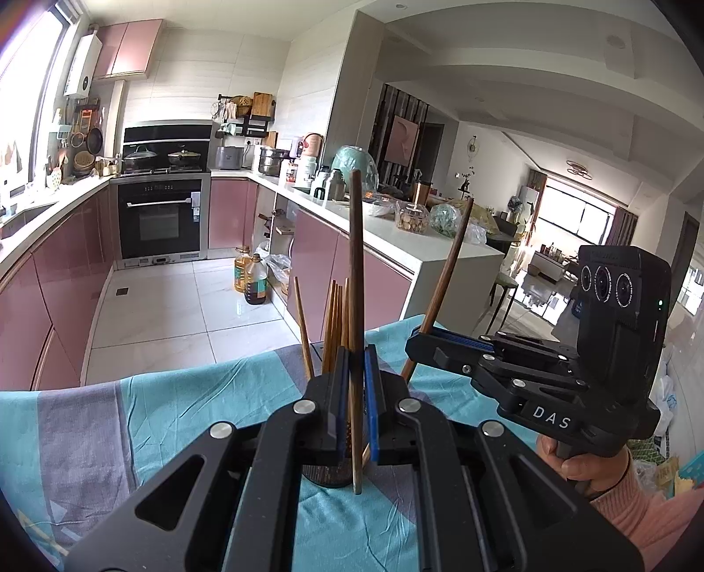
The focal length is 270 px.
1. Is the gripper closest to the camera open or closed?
Closed, or nearly so
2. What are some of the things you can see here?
Chopsticks, two grippers, a hand, a tablecloth, cabinets, an oven, pots, bottles
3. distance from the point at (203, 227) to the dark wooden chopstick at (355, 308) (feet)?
~7.8 feet.
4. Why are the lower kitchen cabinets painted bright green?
They aren't green; the lower kitchen cabinets are pink.
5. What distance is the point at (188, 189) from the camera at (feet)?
~5.9 feet.
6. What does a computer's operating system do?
Manages hardware and runs programs
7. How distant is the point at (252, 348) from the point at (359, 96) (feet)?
~5.9 feet.
